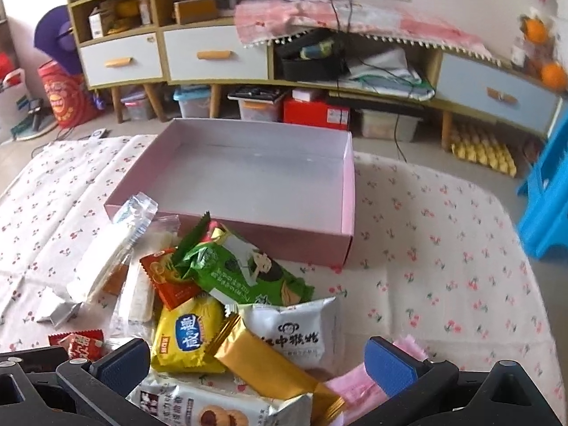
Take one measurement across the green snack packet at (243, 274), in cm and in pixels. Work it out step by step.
Real size ≈ 5.0 cm
Opposite edges: (223, 303), (260, 250)
Size in pixels = sqrt((260 - 223)^2 + (303 - 250)^2) = 65 px
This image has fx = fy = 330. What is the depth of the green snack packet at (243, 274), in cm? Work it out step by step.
Depth = focal length * real size / size in pixels = 330 * 5.0 / 65 = 25.4 cm
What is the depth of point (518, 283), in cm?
28.7
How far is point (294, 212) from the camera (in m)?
0.367
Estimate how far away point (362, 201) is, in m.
0.380
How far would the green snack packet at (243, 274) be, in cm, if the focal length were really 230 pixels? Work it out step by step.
Depth = focal length * real size / size in pixels = 230 * 5.0 / 65 = 17.7 cm
